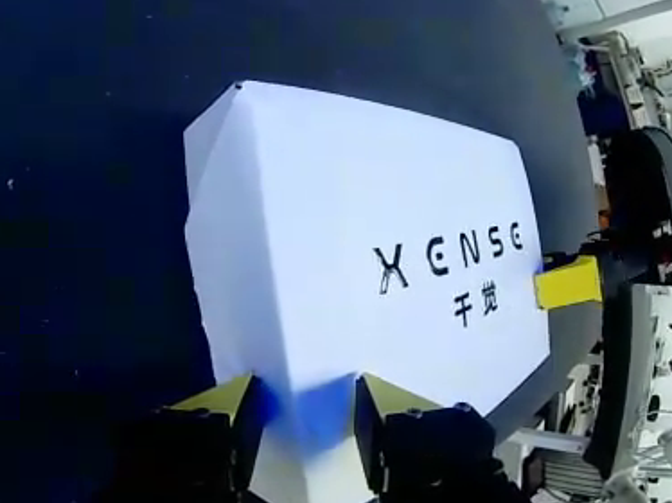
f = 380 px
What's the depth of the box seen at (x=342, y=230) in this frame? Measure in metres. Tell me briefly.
0.108 metres from the camera.
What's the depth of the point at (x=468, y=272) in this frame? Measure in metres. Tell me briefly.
The depth is 0.148 metres.
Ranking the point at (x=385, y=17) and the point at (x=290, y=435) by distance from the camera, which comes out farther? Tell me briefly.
That's the point at (x=385, y=17).
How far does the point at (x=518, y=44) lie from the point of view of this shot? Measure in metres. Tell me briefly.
The camera is 0.379 metres from the point at (x=518, y=44).
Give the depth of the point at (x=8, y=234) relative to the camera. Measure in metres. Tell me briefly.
Maybe 0.085 metres.
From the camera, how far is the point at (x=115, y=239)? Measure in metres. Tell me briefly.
Depth: 0.109 metres.
